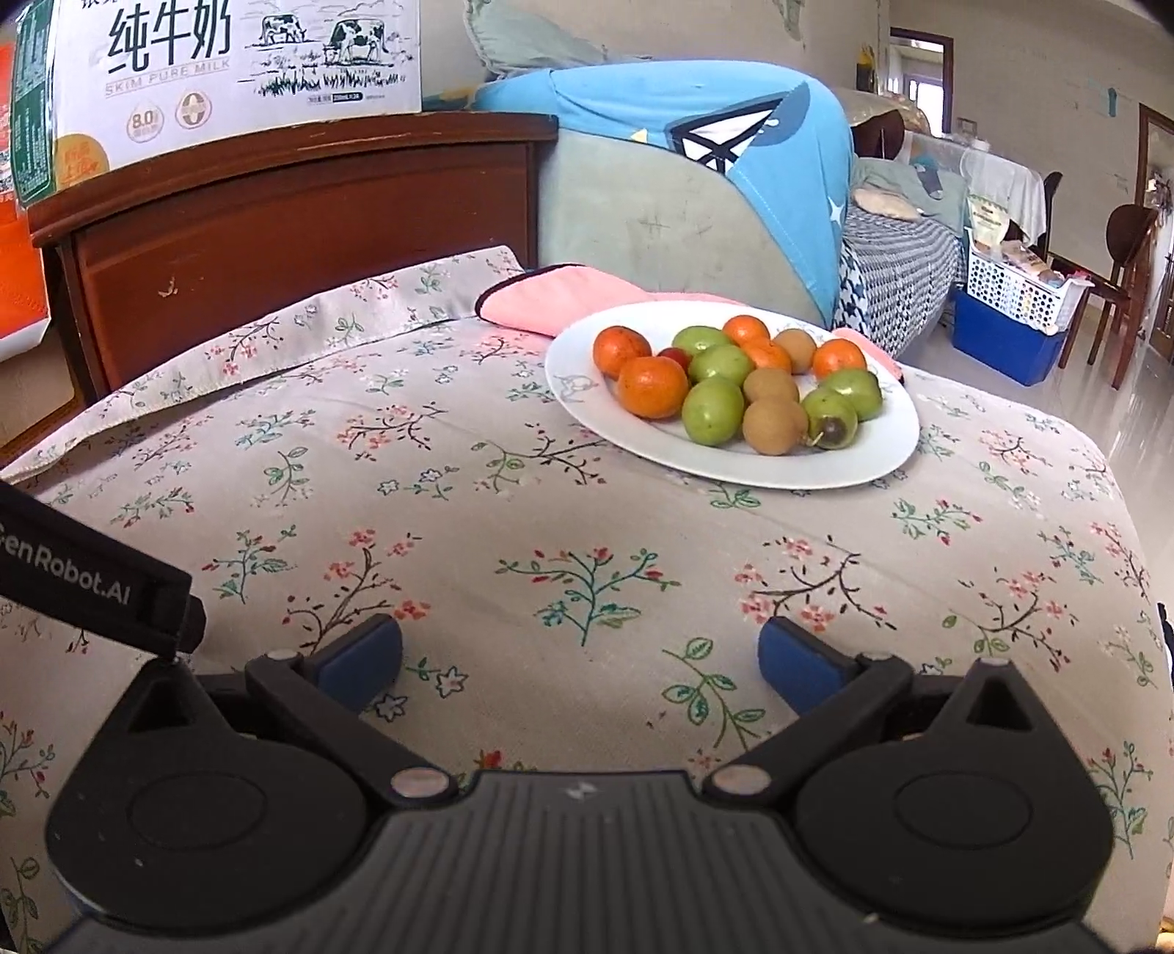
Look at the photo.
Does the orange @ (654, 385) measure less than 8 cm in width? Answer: yes
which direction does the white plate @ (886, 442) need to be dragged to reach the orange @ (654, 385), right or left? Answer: left
